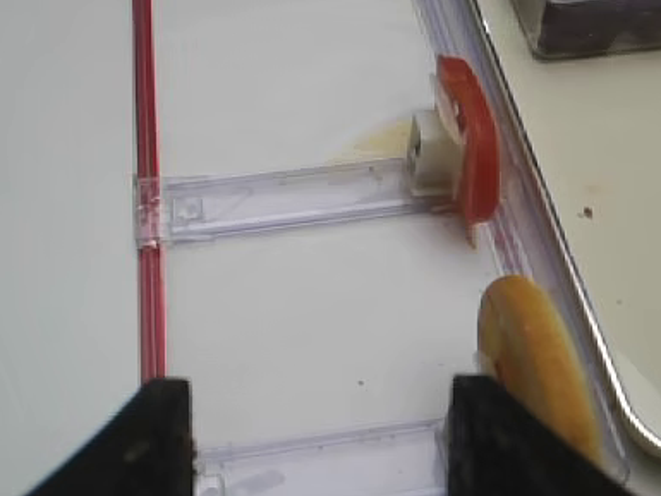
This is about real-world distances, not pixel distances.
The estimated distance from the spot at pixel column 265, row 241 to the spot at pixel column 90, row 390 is 104 mm.
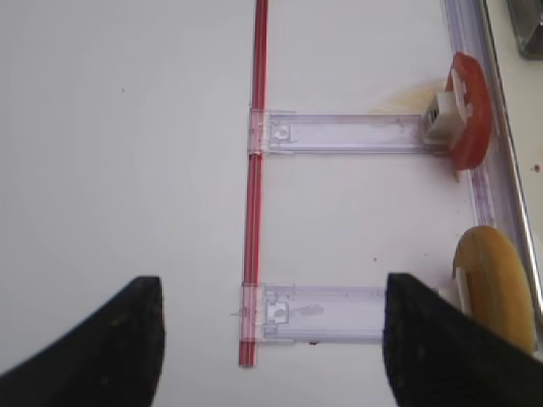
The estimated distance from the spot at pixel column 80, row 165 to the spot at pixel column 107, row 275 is 93 mm.
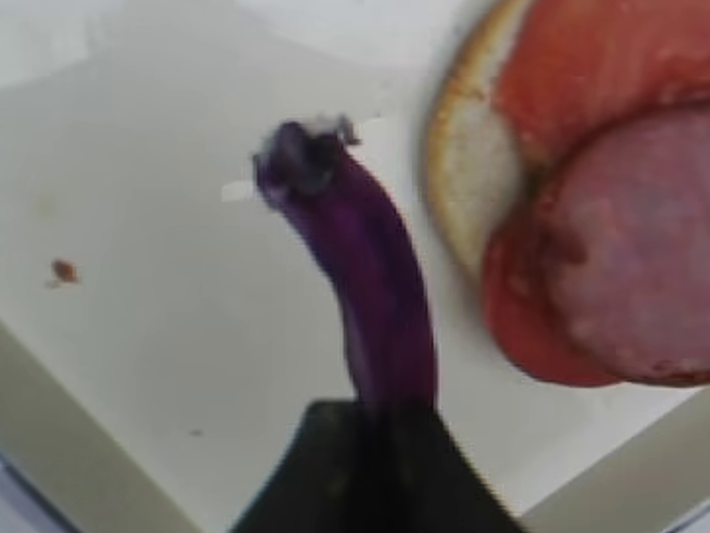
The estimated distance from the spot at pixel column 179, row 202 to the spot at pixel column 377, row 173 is 43 mm.
